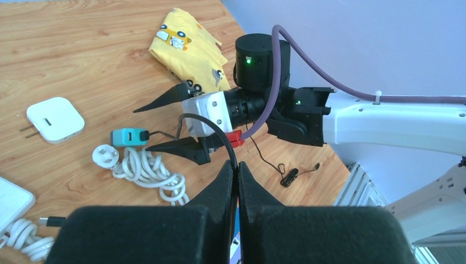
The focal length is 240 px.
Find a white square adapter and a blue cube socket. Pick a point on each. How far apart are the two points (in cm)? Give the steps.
White square adapter: pixel (55, 118), depth ≈ 35.3 cm
Blue cube socket: pixel (128, 137), depth ≈ 35.5 cm
Gap across the image ≈ 11.4 cm
Depth gap = 35.5 - 35.3 = 0.2 cm
Distance = √(gap across the image² + depth gap²) = √(11.4² + 0.2²) = 11.4 cm
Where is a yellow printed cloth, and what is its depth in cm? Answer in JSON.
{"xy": [185, 49], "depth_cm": 51.6}
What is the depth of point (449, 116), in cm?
24.1
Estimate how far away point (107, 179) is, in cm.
37.1
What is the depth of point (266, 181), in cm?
53.5
